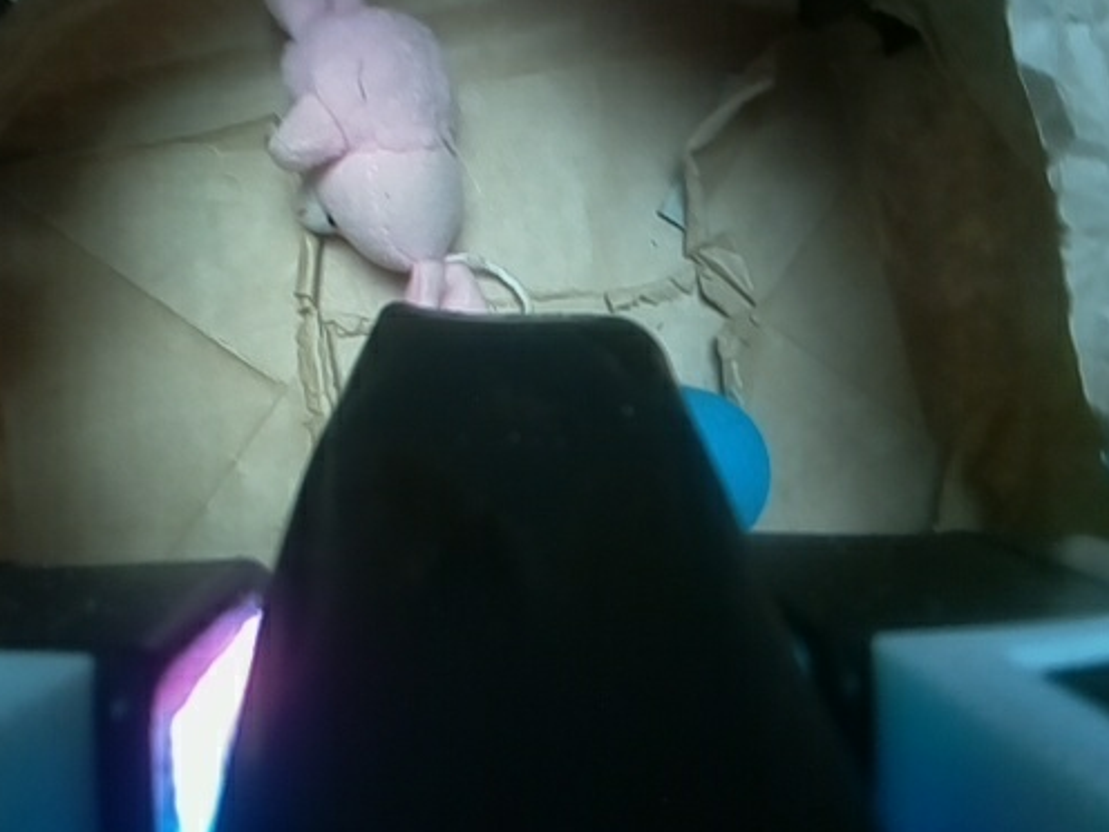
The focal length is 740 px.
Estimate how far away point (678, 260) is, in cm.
20.6
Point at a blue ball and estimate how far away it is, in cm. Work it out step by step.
Location: (732, 437)
Edges: (710, 392), (763, 508)
Span in pixels = √((763 − 710)² + (508 − 392)²) = 128 px
Actual span ≈ 3.0 cm
Distance = focal length × actual span ÷ span in pixels = 740 × 3.0 ÷ 128 = 17.3 cm
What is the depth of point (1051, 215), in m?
0.105
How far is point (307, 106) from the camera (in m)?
0.172
